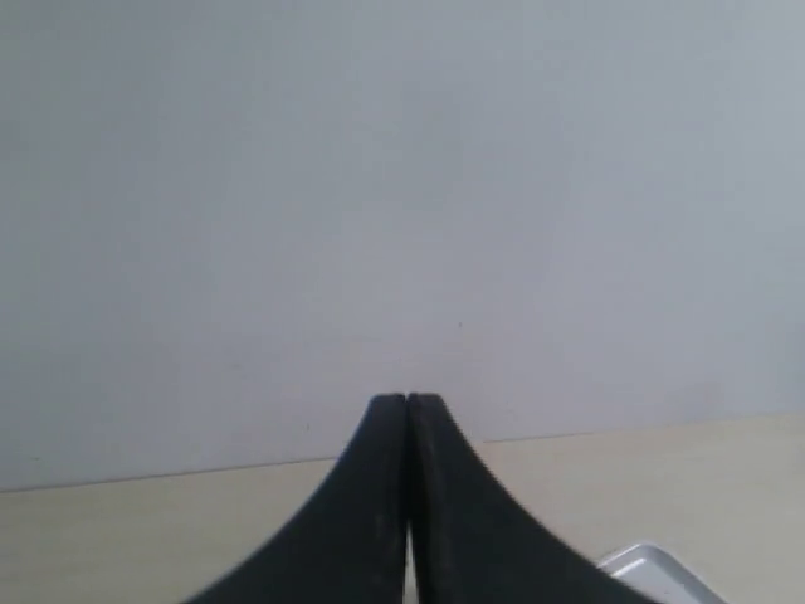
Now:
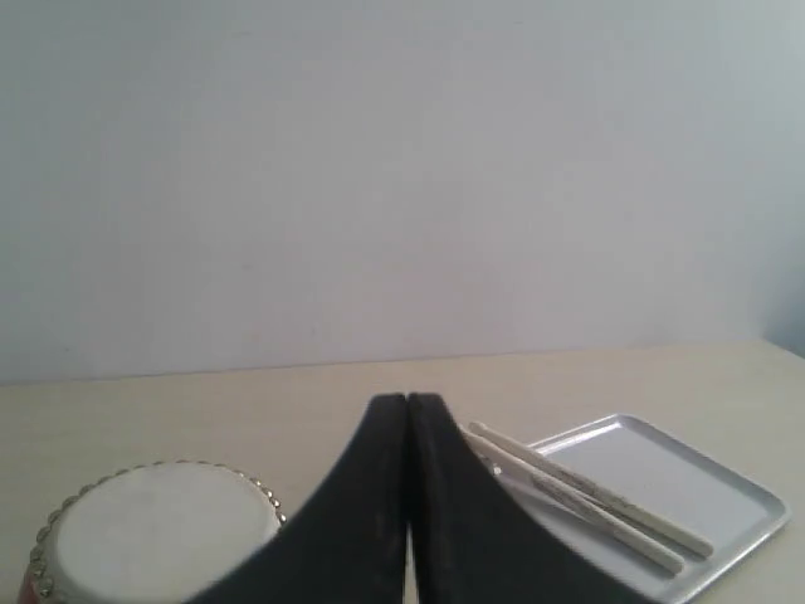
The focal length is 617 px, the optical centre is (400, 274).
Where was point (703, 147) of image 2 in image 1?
[758, 226]
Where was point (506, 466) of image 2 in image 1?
out of view
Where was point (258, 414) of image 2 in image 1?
[234, 542]
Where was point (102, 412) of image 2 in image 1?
[64, 537]
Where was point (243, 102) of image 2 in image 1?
[224, 201]
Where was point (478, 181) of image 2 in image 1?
[495, 271]
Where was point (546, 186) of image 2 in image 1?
[573, 273]
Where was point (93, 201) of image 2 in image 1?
[53, 312]
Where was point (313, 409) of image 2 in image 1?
hidden
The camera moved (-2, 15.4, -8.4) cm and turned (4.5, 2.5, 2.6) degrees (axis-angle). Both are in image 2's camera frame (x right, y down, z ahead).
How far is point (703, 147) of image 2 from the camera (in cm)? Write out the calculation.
In image 1: (758, 226)
Lens distortion: small
Corrected for the turn = (758, 226) rotated by (-4.5, -2.5, -2.6) degrees = (720, 260)
Parallax in y = 260 − 147 = 113 px
Pixels from centre = 260 − 274 = -14 px
Depth = (focal length × move down − pixels from centre × move ahead) / parallax = (617 × 15.4 − (-14) × (-8.4)) / 113 = (9501.8 − 117.6) / 113 = 9384.2 / 113 = 83.0 cm
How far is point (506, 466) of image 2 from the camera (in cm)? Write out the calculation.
In image 1: out of view, so can't triangulate
Depth ≈ 57.9 cm
